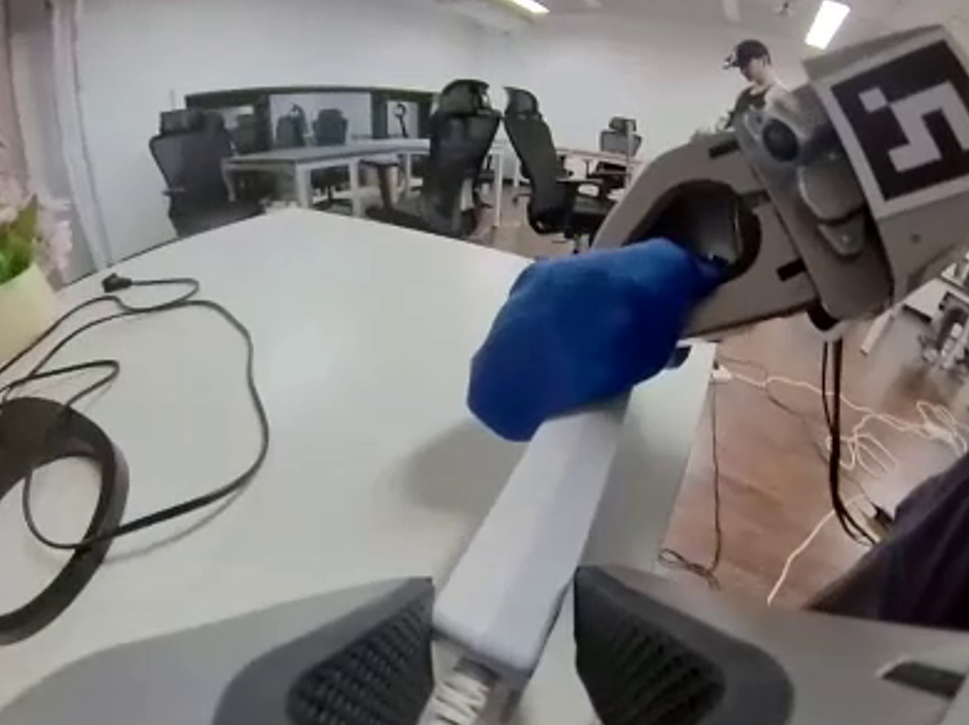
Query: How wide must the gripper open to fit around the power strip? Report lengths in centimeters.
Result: 3.0 centimetres
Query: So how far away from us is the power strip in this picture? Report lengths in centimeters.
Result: 11.1 centimetres
